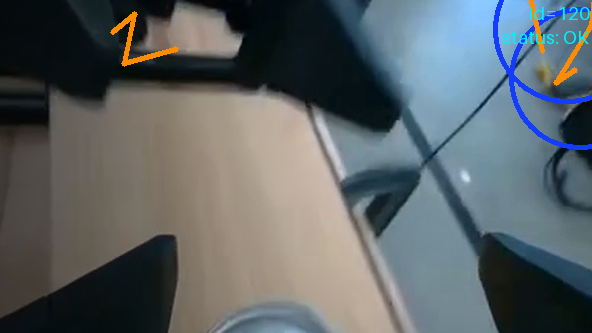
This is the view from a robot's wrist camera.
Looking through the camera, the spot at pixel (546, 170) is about 2.05 meters away.
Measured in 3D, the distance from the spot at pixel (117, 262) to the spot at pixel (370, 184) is 0.32 meters.
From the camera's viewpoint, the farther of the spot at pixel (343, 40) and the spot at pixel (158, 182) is the spot at pixel (158, 182).
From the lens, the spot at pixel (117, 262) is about 0.09 meters away.
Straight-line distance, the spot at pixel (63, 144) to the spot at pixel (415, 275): 1.32 meters.
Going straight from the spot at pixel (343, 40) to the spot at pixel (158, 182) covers 0.23 meters.
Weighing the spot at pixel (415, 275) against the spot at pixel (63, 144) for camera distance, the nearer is the spot at pixel (63, 144).
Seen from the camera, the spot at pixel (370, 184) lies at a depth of 0.40 meters.
